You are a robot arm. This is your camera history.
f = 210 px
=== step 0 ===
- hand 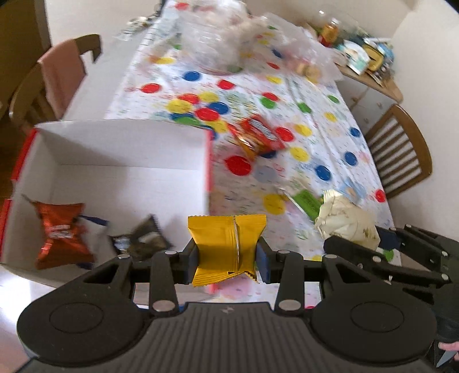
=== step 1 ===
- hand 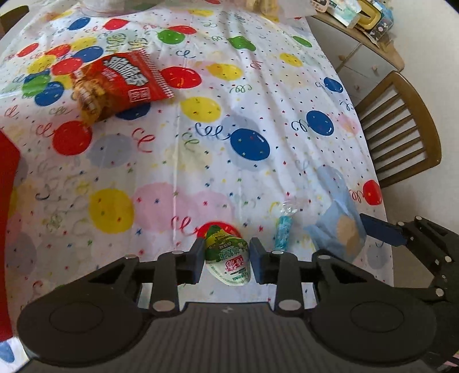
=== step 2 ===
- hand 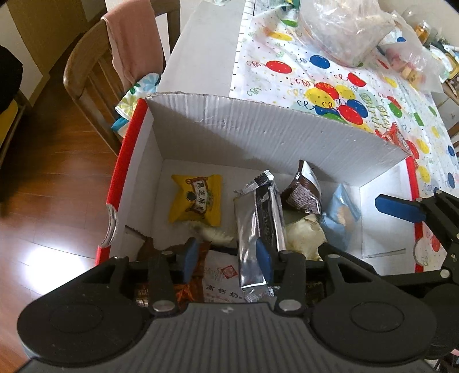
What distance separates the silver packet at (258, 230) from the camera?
0.195 metres.
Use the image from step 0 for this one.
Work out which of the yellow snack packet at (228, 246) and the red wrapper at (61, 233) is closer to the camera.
The yellow snack packet.
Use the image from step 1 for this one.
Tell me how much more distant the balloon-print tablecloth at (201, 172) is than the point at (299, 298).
0.138 metres.
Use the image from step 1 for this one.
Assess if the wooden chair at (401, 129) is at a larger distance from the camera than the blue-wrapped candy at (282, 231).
Yes.
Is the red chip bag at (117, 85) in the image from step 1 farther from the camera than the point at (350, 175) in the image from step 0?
No.
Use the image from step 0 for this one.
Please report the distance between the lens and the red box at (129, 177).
0.328 metres.
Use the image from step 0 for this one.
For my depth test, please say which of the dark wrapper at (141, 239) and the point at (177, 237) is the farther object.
The point at (177, 237).
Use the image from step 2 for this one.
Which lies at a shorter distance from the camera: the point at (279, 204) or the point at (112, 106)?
The point at (279, 204).
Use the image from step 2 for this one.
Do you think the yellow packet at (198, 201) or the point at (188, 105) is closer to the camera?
The point at (188, 105).
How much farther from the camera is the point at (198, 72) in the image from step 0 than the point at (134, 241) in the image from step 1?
0.319 metres.
